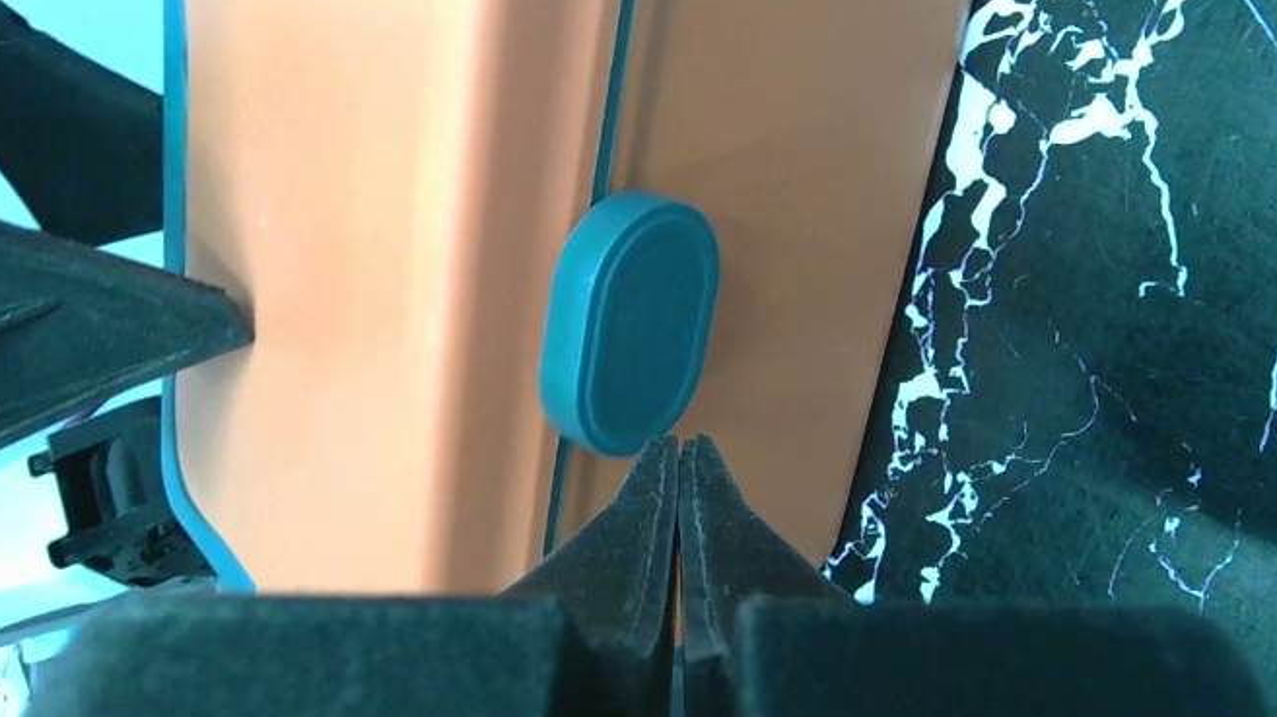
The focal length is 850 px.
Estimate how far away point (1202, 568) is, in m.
0.200
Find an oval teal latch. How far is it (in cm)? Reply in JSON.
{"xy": [626, 323], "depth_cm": 14.7}
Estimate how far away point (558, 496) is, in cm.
16.3
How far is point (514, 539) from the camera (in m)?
0.160
